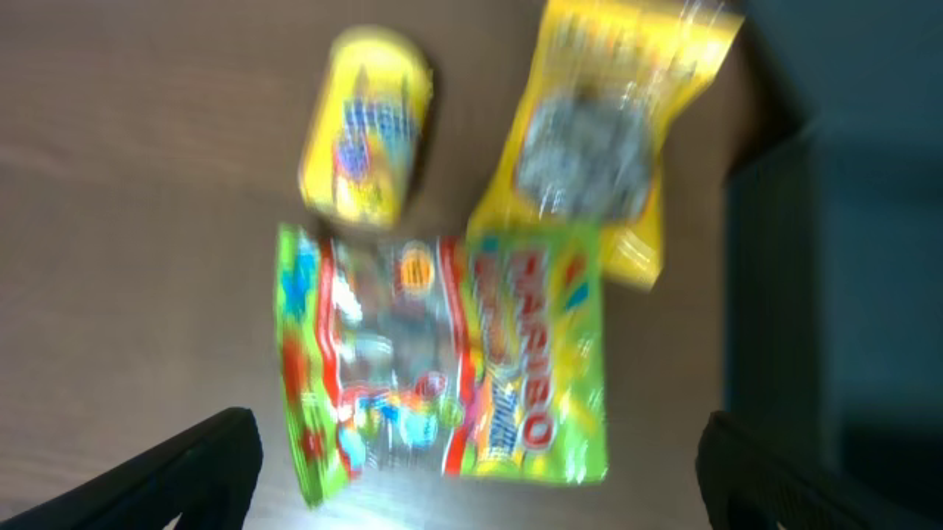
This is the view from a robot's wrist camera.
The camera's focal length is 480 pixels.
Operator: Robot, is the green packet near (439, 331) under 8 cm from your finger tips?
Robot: nope
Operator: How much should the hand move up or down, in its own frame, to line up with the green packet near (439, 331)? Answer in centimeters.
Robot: 7.7 cm down
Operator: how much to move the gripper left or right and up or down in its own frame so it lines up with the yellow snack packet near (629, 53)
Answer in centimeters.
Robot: 9.1 cm to the right; 6.1 cm up
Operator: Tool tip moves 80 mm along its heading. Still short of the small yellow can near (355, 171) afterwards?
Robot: yep
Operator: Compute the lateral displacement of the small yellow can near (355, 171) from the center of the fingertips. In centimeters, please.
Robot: 6.1 cm to the left
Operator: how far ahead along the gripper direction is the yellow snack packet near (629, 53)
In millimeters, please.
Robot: 236 mm
